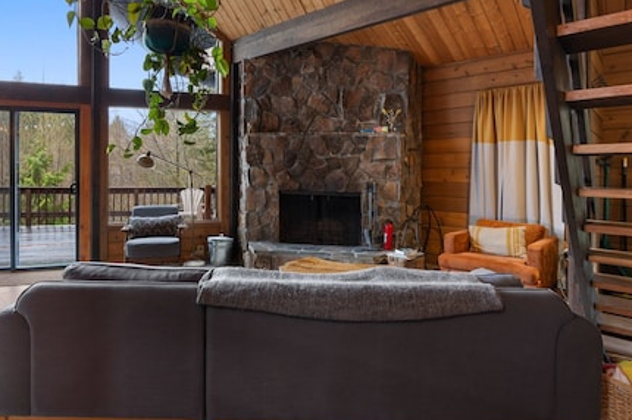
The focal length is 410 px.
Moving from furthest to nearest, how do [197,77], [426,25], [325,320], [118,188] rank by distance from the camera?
1. [118,188]
2. [426,25]
3. [197,77]
4. [325,320]

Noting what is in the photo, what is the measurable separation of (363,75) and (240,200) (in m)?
2.25

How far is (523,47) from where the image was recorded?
4.40 meters

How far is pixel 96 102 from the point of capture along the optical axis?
482 cm

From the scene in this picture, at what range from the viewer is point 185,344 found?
5.08ft

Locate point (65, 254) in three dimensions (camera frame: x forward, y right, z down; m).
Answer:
(5.06, -3.21, 0.56)

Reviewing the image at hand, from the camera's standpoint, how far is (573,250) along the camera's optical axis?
2068 millimetres

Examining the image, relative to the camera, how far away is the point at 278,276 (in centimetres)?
176

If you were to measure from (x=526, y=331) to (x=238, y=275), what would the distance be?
113 cm

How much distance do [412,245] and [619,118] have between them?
2.44 m

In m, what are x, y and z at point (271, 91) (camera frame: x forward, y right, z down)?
(5.01, -0.58, -1.50)

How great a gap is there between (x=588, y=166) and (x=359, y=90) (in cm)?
313

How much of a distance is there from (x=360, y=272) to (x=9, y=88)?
4895 millimetres

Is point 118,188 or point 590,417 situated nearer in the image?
point 590,417

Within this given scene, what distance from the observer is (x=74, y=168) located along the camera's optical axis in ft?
16.1

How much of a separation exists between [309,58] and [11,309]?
13.9ft

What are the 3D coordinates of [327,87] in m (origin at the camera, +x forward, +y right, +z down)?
(4.93, 0.12, -1.52)

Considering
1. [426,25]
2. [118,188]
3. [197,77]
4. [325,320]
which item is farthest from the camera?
[118,188]

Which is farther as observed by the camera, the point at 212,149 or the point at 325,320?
the point at 212,149

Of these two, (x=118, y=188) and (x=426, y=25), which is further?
(x=118, y=188)

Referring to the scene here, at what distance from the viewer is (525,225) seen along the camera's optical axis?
429 centimetres

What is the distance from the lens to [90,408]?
1541 millimetres

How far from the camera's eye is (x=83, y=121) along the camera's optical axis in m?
4.83
